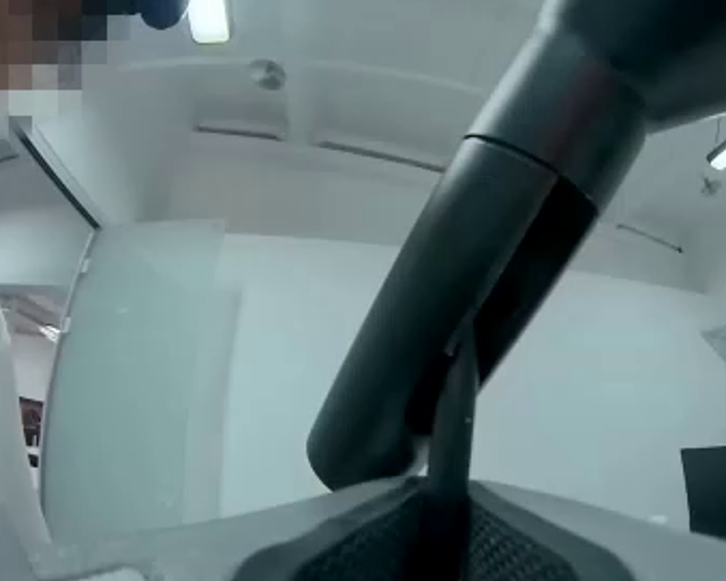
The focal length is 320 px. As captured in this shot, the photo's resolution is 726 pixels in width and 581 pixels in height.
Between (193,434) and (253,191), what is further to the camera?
(253,191)

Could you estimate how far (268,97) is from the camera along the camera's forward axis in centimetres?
259.6

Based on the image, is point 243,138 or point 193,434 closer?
point 193,434

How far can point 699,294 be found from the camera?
230.3cm

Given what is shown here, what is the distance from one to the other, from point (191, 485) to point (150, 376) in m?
0.653

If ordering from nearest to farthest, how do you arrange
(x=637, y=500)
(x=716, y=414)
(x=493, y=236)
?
(x=493, y=236) → (x=637, y=500) → (x=716, y=414)

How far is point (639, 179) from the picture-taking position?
91.19 inches

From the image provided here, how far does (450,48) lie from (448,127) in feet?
2.311

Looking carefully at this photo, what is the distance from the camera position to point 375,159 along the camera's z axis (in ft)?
8.996

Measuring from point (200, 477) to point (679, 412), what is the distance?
132.46 inches

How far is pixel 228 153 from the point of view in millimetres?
2737

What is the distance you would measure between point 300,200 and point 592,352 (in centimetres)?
246.0

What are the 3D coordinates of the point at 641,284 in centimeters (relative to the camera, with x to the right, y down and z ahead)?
(252.7, -11.9, 229.5)

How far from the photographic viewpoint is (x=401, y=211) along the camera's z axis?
8.289ft

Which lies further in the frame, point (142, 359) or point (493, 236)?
point (142, 359)

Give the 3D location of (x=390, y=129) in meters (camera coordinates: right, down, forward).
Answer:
(0.202, -1.400, 2.706)

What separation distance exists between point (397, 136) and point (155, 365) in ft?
8.159

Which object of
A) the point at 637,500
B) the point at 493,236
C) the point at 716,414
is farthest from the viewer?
the point at 716,414

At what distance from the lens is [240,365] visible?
179.7 centimetres

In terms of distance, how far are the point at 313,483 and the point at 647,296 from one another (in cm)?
306.8

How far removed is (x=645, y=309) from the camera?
2136 mm

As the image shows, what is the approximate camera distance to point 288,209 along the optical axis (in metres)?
2.480

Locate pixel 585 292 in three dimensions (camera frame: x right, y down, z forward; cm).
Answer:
(174.8, -1.5, 217.6)
